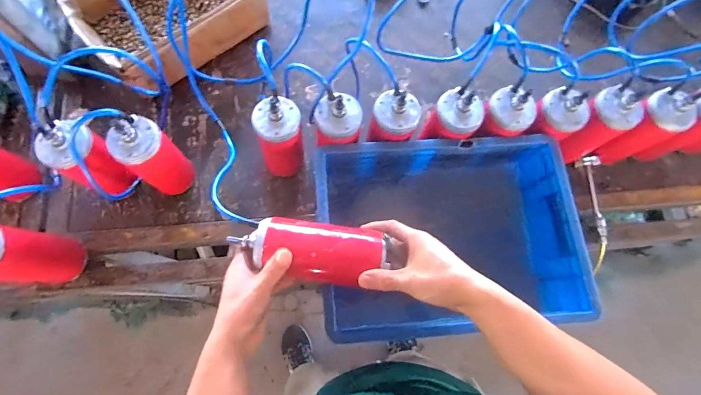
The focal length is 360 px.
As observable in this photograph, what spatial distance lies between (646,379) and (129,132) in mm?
2785

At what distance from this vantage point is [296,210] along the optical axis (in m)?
0.68

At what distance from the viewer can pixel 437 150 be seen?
596mm

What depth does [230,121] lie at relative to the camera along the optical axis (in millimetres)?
709

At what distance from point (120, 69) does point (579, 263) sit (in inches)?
32.57

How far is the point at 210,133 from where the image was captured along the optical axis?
70.7 cm

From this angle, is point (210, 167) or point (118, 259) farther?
point (118, 259)

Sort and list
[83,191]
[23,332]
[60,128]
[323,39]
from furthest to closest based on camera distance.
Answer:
[23,332], [323,39], [83,191], [60,128]

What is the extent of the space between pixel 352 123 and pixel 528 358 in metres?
0.38

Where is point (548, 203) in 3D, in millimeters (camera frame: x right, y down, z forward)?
(326, 11, 608)

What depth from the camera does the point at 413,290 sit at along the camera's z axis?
0.43 meters

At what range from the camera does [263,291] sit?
42.1 centimetres

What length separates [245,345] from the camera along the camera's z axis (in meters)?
0.42

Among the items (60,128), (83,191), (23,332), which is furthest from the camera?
(23,332)

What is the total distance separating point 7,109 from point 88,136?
1.101ft

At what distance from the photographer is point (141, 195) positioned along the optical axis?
25.45 inches

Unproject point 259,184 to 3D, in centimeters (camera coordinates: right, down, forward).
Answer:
(-17.6, -2.5, 68.3)

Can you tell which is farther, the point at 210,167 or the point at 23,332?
the point at 23,332

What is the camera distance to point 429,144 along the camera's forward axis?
591mm

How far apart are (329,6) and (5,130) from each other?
2.297 feet

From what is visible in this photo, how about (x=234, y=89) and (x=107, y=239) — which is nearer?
(x=107, y=239)

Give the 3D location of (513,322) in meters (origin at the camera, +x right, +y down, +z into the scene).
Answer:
(0.180, 0.139, 0.403)

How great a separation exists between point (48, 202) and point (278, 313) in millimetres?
862
